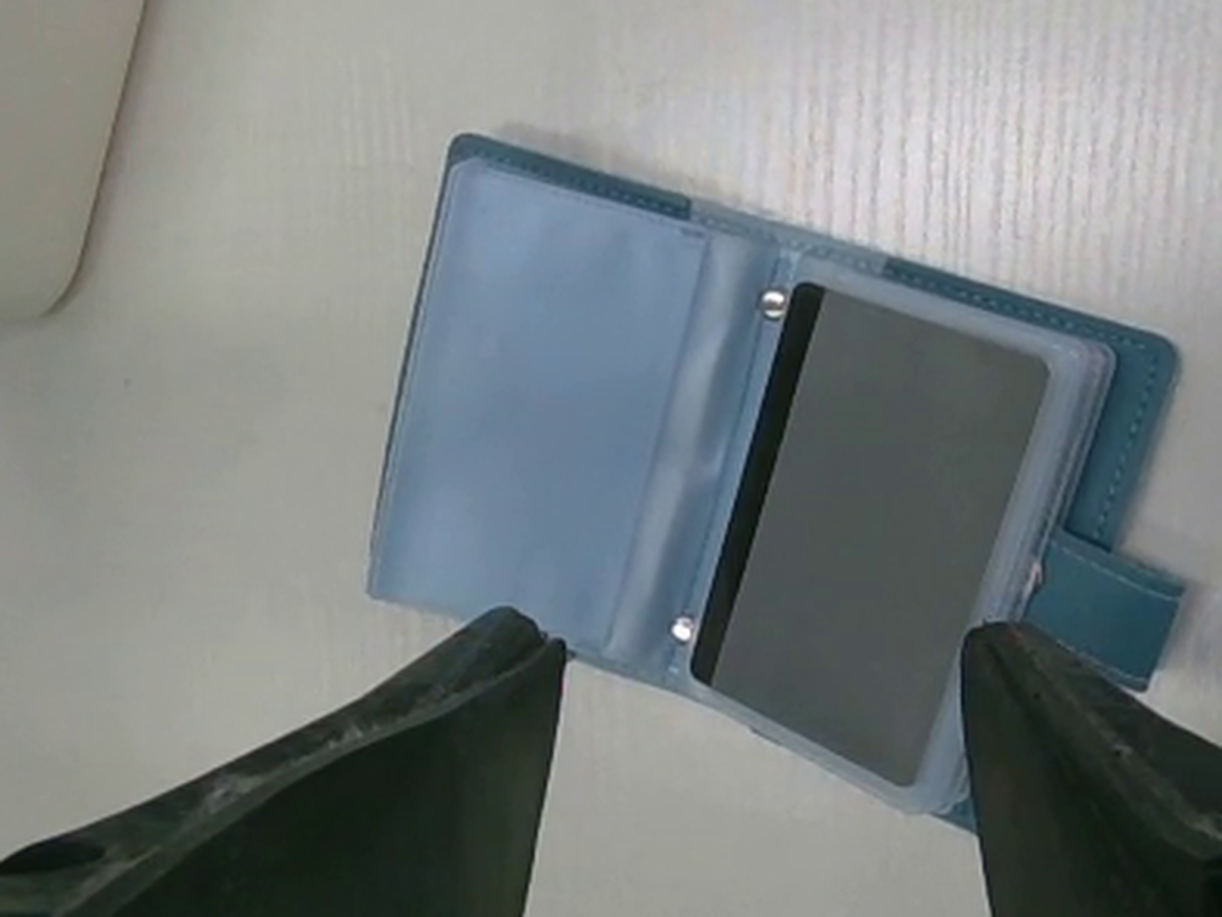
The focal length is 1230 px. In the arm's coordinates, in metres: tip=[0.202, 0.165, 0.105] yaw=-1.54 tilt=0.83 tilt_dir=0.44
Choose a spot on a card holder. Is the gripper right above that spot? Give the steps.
Card holder: pixel (601, 315)
Going straight down, the gripper lands at: (947, 532)
Gap right in the image ≈ -0.072 m
Gap up in the image ≈ 0.040 m
Image right, in the arm's axes = (cos(yaw), sin(yaw)) = (cos(-1.54), sin(-1.54)) = (0.031, -1.000)
Image up, in the arm's axes = (-sin(yaw), cos(yaw)) = (1.000, 0.031)
Move = gap right × image right + gap up × image up = -0.072 × (0.031, -1.000) + 0.040 × (1.000, 0.031) = (0.038, 0.073) m
New position = tip + move = (0.202, 0.165) + (0.038, 0.073) = (0.240, 0.238) m
Length of the move = √(0.038² + 0.073²) = 0.082 m
Lined up (within 0.02 m)? 0.082 ≥ 0.02, so no
